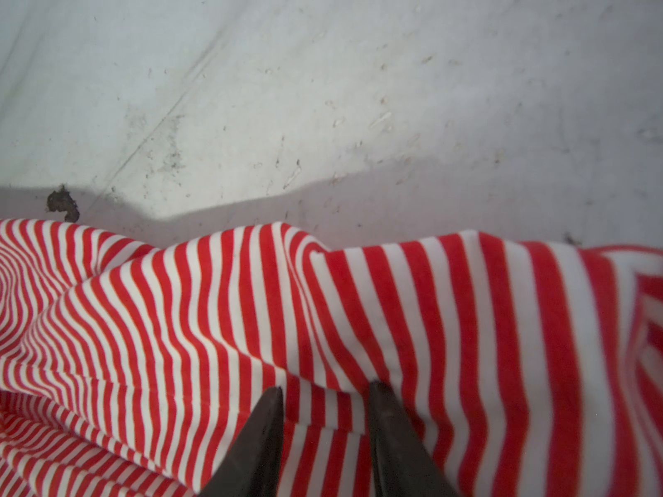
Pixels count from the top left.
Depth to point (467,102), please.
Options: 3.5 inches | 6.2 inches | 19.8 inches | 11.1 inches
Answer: 3.5 inches
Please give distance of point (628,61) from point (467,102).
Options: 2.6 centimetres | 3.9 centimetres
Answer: 3.9 centimetres
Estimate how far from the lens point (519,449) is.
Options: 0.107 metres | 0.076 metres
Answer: 0.076 metres
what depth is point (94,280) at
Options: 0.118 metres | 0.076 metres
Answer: 0.118 metres
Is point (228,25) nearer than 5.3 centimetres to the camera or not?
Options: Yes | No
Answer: No
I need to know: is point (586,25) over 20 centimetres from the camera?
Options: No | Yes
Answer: No
